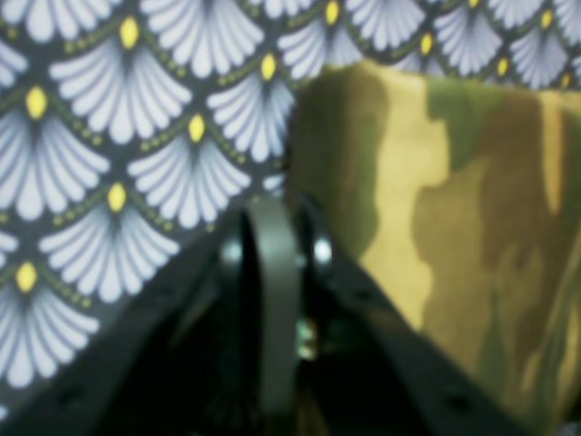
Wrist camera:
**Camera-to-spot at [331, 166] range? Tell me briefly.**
Maybe 114 mm.

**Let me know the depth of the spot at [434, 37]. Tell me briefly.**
About 161 mm from the camera.

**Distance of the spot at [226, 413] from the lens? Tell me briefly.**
Roughly 127 mm from the viewpoint.

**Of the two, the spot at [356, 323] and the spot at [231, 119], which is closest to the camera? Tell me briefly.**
That would be the spot at [356, 323].

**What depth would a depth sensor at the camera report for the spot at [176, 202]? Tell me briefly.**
It's about 119 mm away.

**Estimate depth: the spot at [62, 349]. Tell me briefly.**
Somewhere near 106 mm.

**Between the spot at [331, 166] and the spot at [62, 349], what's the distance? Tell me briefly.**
roughly 78 mm

